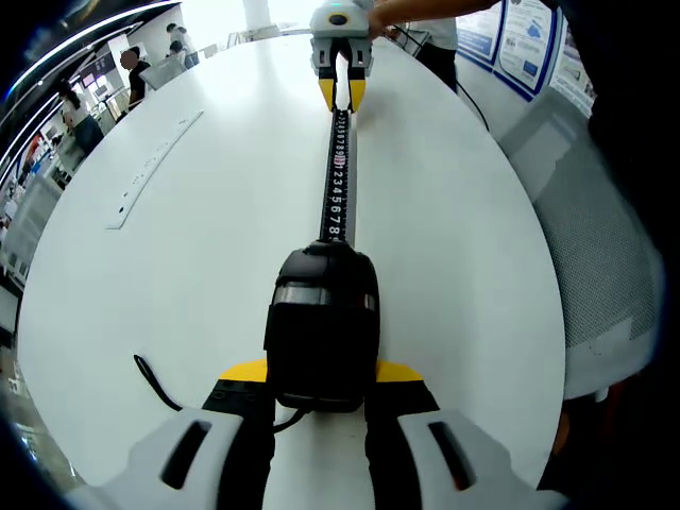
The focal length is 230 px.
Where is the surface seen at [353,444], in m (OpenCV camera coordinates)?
(0.016, 0.129, 0.116)

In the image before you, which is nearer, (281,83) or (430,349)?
(430,349)

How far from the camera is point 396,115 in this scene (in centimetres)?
29.8

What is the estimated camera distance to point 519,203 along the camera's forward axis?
219 mm

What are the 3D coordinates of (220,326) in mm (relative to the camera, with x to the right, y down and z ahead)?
(-85, 53, 155)

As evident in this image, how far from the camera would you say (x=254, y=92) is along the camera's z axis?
35.8 cm

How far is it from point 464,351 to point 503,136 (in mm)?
406

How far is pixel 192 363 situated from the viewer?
14.0 cm

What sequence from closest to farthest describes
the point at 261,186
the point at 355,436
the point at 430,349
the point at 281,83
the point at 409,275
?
the point at 355,436
the point at 430,349
the point at 409,275
the point at 261,186
the point at 281,83

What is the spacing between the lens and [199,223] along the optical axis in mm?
200

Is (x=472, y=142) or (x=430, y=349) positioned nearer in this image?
(x=430, y=349)

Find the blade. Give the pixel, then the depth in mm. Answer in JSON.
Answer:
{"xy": [337, 170], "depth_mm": 215}

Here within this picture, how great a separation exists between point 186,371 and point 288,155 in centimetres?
24.6

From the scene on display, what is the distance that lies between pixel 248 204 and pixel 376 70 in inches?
21.43

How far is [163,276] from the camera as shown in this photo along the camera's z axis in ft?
0.569

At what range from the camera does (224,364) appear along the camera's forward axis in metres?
0.142

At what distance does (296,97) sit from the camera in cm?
33.1
